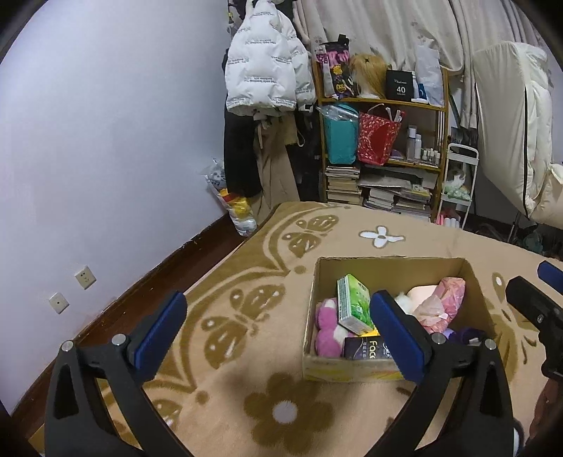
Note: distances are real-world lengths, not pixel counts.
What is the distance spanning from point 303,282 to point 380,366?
23.5cm

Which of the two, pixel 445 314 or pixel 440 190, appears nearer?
pixel 445 314

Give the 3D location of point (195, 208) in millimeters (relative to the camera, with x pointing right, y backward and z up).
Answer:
(-483, -1202, 122)

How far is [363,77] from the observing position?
86.4 cm

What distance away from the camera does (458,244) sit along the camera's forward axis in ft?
1.368

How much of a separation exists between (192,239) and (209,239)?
12.4cm

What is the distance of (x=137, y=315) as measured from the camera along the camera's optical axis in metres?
0.907

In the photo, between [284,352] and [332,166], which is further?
[332,166]

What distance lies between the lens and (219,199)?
133.7 cm

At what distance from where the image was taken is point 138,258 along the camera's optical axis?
0.951 meters

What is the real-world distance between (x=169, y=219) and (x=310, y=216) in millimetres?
812

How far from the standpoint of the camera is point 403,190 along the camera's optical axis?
1057 mm

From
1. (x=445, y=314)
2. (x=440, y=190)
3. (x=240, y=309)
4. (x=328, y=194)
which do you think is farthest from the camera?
(x=328, y=194)

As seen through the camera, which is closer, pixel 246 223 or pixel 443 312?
pixel 443 312

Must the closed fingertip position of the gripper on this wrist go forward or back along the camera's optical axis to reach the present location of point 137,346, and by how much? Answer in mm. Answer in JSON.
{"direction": "back", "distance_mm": 73}

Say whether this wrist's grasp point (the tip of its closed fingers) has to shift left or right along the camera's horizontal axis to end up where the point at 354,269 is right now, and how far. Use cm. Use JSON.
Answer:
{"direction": "right", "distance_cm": 10.8}

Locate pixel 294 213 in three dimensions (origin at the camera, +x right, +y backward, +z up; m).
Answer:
(0.049, -0.659, 0.047)

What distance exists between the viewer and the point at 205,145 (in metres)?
1.137

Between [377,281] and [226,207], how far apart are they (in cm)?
108.8

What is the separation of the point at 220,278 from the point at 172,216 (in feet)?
2.597

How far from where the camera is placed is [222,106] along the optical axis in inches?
45.03

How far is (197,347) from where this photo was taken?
1.021 feet

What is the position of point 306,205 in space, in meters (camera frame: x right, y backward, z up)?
(0.091, -0.701, 0.078)

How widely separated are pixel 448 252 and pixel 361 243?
0.749ft

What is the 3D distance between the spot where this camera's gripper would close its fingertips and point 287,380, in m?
0.212

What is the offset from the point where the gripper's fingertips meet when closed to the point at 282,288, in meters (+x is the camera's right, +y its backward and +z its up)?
(0.008, -0.266, -0.076)

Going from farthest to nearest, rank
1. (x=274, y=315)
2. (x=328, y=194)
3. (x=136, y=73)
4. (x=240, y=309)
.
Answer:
1. (x=328, y=194)
2. (x=136, y=73)
3. (x=240, y=309)
4. (x=274, y=315)
